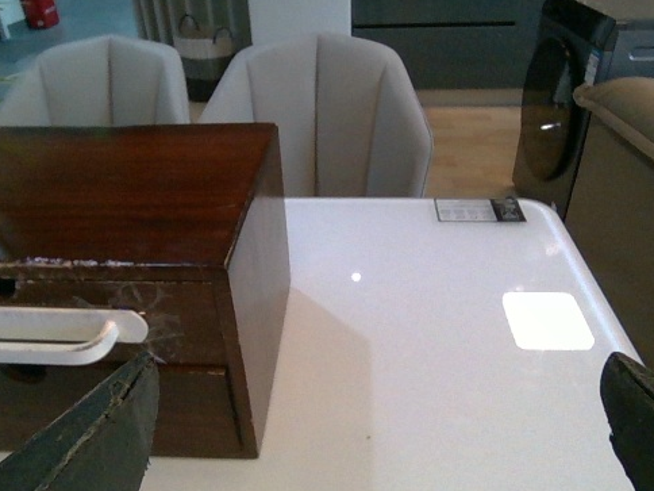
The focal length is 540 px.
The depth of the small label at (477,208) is 84.9 cm.
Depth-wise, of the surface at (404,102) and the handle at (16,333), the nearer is the handle at (16,333).
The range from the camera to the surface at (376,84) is 113.9 cm.
